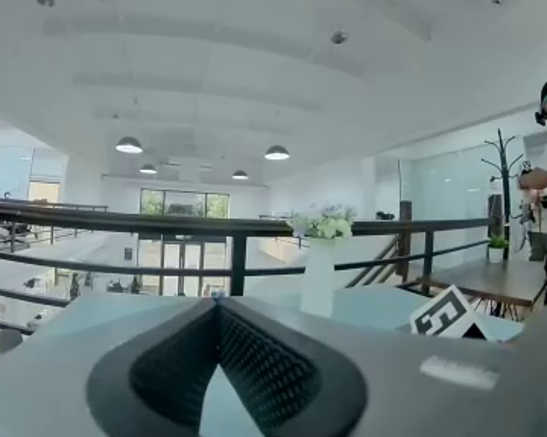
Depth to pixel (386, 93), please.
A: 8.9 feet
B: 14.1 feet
B: 14.1 feet
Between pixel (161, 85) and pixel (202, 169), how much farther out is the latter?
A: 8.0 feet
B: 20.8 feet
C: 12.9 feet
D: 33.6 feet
A: 8.0 feet
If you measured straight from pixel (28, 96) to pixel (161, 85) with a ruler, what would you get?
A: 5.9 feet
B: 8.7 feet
B: 8.7 feet
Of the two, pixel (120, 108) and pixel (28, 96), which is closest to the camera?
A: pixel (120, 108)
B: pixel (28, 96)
B: pixel (28, 96)
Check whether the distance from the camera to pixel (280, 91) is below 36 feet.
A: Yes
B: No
A: Yes
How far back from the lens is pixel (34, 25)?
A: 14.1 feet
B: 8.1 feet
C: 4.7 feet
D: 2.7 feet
C: 4.7 feet
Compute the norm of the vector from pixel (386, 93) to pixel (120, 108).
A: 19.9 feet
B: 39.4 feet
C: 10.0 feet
A: 19.9 feet
